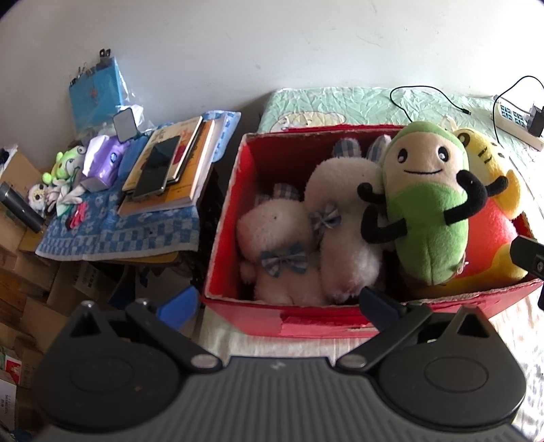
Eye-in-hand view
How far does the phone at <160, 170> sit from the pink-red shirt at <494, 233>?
507 millimeters
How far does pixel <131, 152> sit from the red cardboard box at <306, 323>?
582 millimeters
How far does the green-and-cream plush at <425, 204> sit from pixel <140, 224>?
447 millimeters
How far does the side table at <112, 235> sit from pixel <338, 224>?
435 millimeters
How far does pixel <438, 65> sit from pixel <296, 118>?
414 millimeters
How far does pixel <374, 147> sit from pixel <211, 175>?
344 millimeters
